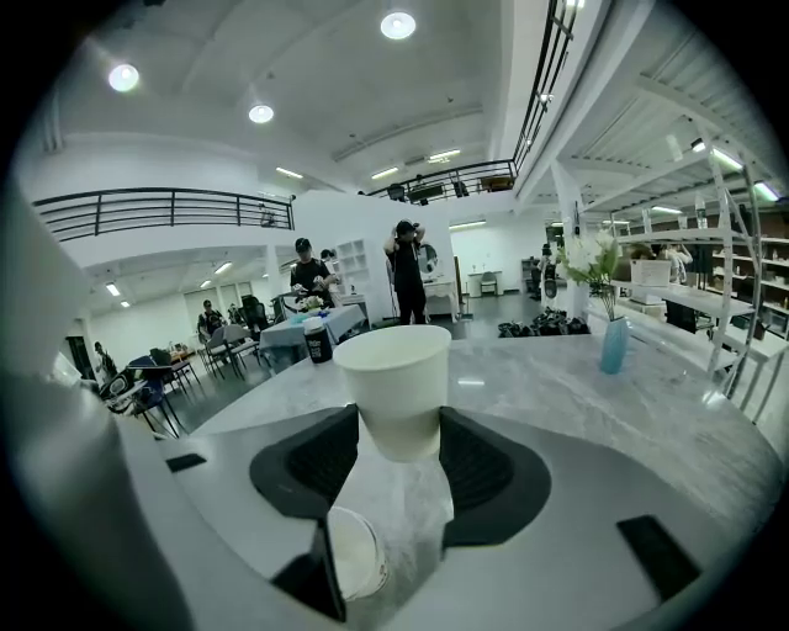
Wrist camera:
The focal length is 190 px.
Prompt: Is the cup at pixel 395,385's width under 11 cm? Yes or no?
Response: yes

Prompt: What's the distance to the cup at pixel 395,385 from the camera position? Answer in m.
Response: Somewhere near 0.083 m.

